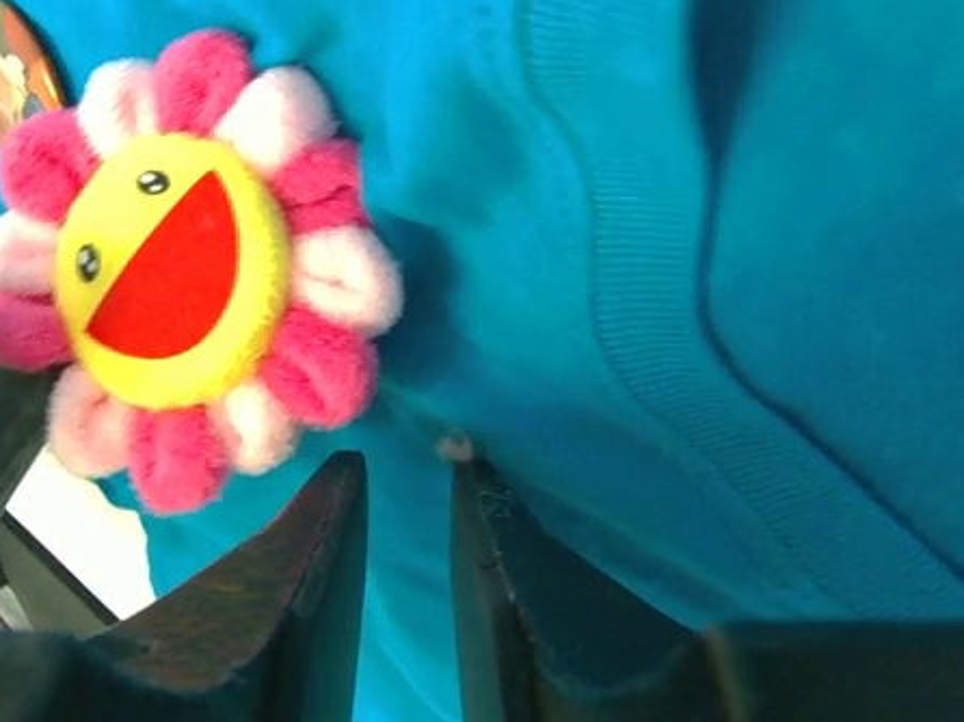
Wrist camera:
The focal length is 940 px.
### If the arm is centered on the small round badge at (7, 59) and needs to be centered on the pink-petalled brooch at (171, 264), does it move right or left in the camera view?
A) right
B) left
A

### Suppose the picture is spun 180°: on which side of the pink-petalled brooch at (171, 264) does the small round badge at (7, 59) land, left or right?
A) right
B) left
A

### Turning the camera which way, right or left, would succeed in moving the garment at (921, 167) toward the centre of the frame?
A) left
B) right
B

